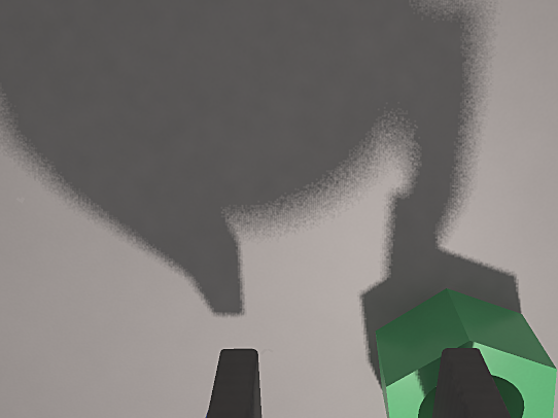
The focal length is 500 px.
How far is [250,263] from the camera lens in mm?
126

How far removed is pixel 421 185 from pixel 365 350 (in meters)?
0.050

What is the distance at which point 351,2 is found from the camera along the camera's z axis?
0.099m

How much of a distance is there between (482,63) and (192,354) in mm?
104

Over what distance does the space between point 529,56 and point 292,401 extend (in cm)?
10.9

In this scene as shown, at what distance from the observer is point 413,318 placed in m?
0.126

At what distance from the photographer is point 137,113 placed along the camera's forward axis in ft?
0.364

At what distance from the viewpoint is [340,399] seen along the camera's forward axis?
0.145 meters

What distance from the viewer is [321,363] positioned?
0.139 meters

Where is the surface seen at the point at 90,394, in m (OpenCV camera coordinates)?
(-0.055, 0.055, 0.148)

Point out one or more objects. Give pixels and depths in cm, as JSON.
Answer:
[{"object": "nut", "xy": [460, 328], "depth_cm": 11.2}]

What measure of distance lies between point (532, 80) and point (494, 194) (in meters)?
0.026

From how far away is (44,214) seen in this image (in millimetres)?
123

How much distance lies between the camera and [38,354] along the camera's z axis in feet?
0.467

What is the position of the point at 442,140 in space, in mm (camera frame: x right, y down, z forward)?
(36, -15, 110)
